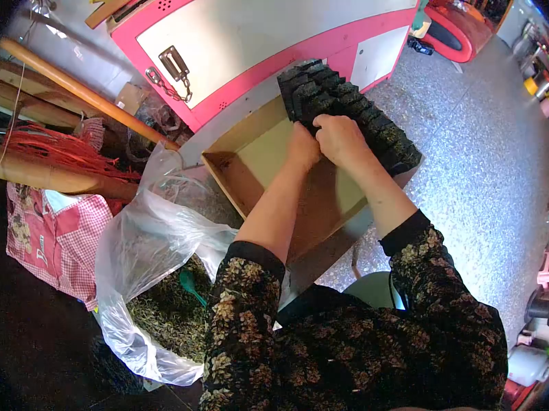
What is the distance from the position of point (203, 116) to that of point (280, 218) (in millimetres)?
378

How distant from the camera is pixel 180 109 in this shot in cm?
42.2

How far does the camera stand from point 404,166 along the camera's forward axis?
1.068 ft

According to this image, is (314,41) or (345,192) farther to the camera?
(314,41)

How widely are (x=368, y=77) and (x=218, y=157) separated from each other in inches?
38.80

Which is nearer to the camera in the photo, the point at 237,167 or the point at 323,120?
the point at 323,120

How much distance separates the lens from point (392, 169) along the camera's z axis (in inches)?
12.96

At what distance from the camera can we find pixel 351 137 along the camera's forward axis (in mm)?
287

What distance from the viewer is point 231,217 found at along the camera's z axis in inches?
14.84

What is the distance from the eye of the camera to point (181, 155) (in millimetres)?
498

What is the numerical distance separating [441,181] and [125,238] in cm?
143.1

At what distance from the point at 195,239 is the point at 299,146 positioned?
229 mm

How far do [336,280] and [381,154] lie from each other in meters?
0.73

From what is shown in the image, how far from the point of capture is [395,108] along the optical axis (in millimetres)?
1052

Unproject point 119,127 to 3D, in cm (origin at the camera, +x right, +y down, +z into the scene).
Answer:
(-63.5, -31.4, 63.9)

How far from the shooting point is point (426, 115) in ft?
3.37

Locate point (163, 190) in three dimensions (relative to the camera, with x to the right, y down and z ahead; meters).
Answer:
(-0.233, -0.031, 0.399)

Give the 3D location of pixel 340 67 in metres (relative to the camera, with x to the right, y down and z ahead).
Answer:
(0.259, -0.549, 0.672)

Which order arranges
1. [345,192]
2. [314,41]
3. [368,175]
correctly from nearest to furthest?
[368,175] < [345,192] < [314,41]

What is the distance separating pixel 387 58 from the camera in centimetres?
83.2

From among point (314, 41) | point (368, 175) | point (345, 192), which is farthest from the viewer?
point (314, 41)

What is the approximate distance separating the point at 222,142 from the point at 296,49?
391mm
